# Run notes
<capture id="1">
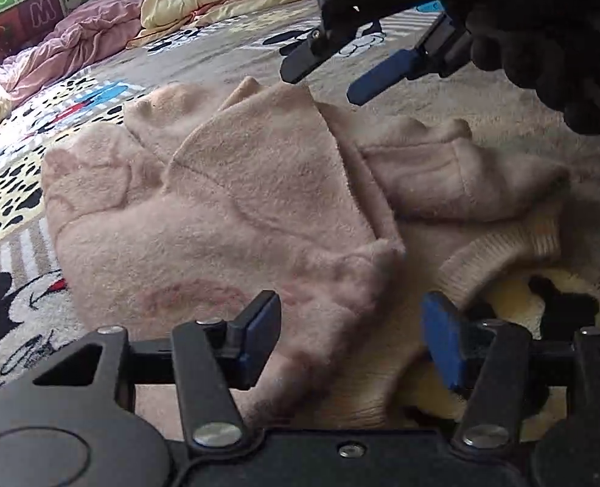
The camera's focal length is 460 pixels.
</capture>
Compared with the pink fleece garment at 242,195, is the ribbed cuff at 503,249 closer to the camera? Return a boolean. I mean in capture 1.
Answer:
True
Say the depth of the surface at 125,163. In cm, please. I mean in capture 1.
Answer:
36.1
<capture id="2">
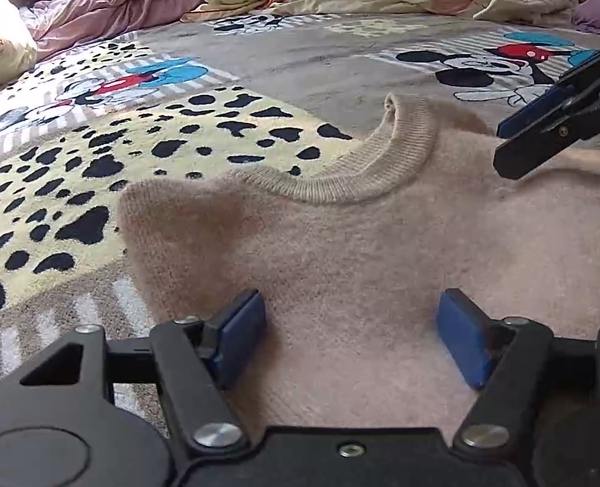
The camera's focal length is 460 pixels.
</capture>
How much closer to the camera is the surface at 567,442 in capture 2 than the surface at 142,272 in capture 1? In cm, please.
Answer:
18.0
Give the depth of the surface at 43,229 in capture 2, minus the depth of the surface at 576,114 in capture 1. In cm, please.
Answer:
10.6
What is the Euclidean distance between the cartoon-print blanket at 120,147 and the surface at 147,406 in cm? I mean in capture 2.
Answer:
27.2
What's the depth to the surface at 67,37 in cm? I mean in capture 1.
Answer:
115.8
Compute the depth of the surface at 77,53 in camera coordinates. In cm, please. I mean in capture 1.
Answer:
116.7
